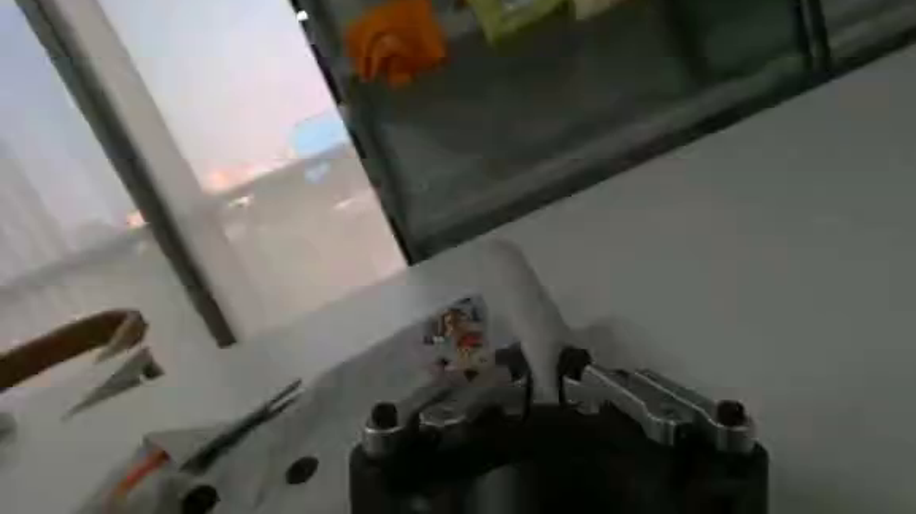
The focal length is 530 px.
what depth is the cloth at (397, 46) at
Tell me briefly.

1018 mm.

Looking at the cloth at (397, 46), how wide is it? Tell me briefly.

About 182 mm, judging by the image.

